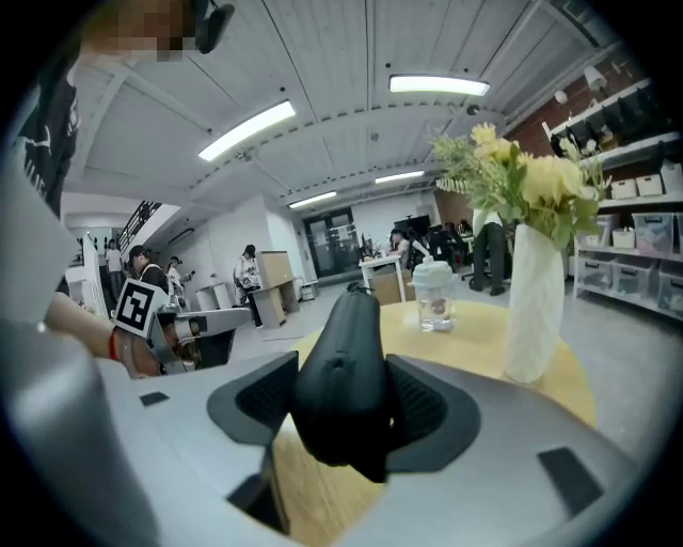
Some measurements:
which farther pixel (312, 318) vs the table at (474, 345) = pixel (312, 318)
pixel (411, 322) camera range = 0.43 m
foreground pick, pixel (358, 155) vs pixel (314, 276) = pixel (358, 155)
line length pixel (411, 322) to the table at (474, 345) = 0.19 m
